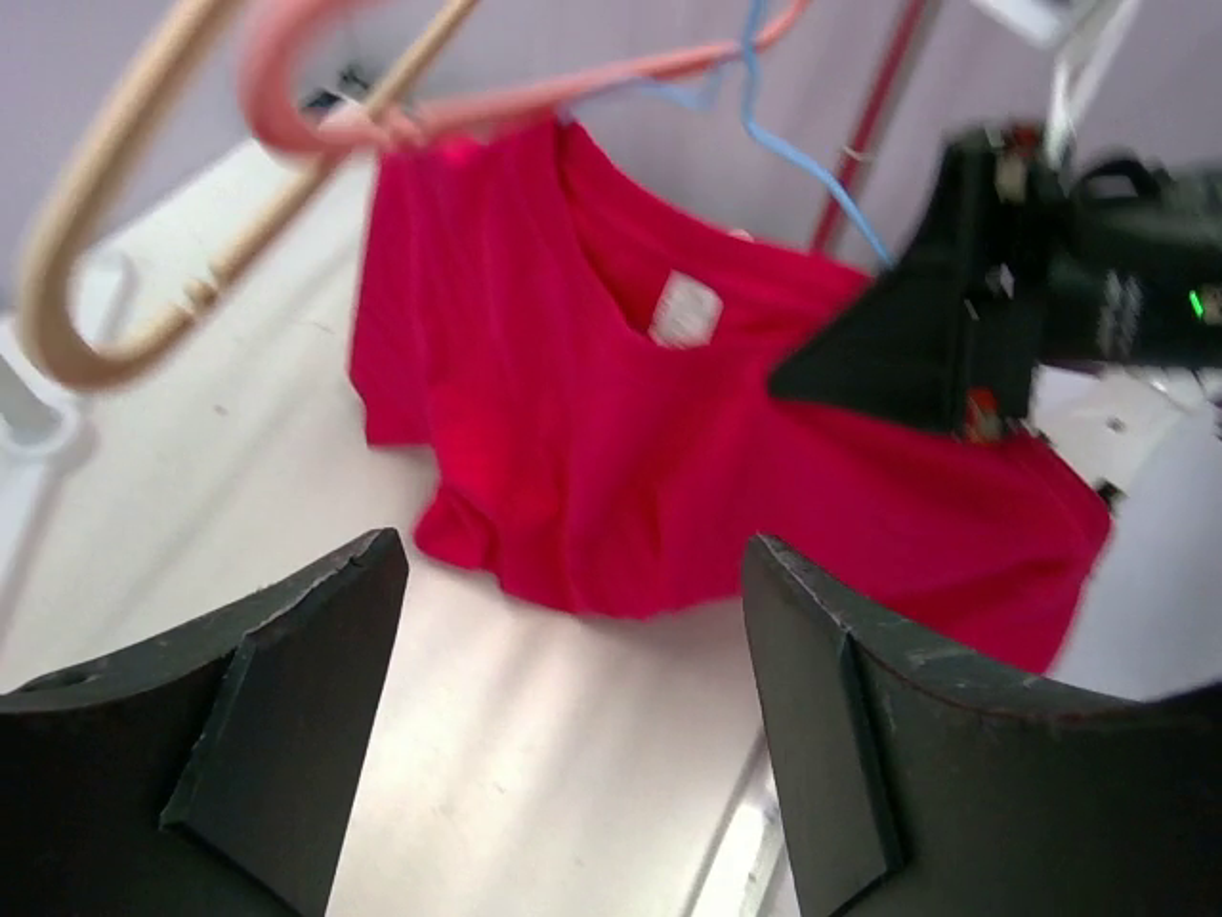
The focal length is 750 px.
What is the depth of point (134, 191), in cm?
67.9
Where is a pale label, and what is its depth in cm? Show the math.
Pixel: (682, 308)
Edges: (673, 346), (700, 283)
Size in pixels = sqrt((700 - 673)^2 + (346 - 283)^2) = 69 px
Real size: about 3.0 cm
Depth = focal length * real size / size in pixels = 750 * 3.0 / 69 = 32.6 cm
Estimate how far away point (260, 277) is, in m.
0.691
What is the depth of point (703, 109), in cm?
71.7
